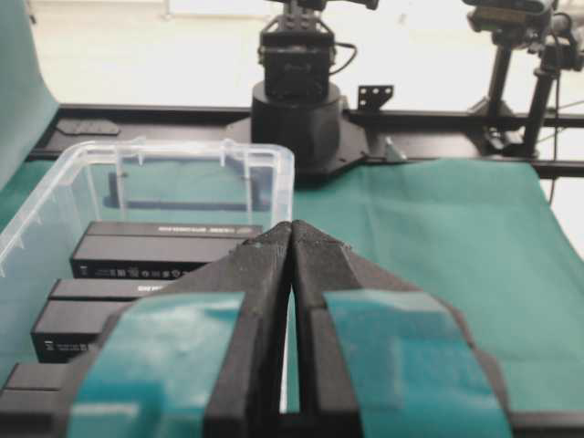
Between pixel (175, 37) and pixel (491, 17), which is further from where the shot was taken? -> pixel (175, 37)
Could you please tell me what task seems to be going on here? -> Handling items in a bin
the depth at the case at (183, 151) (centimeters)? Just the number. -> 45.6
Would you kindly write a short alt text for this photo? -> A gripper with teal pads reaches over a green cloth beside a container of black boxes.
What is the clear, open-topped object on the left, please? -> A plastic bin
